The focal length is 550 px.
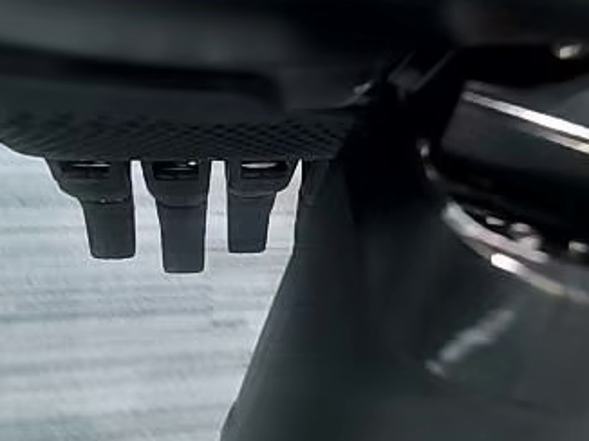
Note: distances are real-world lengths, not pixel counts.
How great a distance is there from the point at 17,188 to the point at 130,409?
27.8cm

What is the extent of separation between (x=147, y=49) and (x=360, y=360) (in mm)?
44

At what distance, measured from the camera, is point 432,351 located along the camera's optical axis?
0.064 metres

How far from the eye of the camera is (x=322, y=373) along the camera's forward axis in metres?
0.073

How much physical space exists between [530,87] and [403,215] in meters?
0.021

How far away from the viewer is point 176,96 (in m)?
0.064

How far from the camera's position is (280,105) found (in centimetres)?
6.9

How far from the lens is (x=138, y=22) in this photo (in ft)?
0.174

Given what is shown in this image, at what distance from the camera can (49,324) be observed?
57.7 centimetres

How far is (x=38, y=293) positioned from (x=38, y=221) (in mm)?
82

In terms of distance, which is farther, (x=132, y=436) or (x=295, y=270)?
(x=132, y=436)

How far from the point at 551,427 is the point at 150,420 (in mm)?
584

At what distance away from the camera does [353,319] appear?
69mm

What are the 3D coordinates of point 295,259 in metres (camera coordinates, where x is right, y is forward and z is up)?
(0.000, 0.082, -0.006)

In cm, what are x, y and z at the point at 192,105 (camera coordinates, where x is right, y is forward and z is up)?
(-1.3, 6.7, 1.4)

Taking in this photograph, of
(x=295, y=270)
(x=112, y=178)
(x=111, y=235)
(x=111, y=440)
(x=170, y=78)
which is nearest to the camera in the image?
(x=170, y=78)

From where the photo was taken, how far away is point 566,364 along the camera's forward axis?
6.2 centimetres

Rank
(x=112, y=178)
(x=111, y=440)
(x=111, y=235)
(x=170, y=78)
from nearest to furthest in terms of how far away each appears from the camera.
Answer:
(x=170, y=78), (x=112, y=178), (x=111, y=235), (x=111, y=440)

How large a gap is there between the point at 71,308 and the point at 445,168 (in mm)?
592

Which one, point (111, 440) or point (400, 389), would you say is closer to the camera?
point (400, 389)

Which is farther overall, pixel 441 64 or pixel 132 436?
pixel 132 436

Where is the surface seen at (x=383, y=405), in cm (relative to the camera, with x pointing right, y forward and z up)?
(1.1, 6.8, -2.3)

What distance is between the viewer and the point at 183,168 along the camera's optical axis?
118 millimetres
